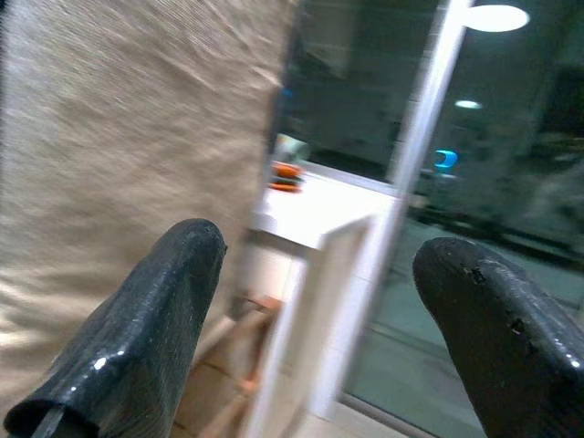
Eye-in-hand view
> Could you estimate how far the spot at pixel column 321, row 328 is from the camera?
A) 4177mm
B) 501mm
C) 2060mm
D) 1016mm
D
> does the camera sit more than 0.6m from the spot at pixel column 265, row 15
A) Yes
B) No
B
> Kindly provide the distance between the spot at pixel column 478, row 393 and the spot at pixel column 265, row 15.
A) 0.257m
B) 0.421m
B
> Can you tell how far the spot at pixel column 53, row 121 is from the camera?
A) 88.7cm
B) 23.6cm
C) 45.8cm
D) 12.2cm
B
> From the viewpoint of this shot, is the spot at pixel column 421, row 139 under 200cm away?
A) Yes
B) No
A
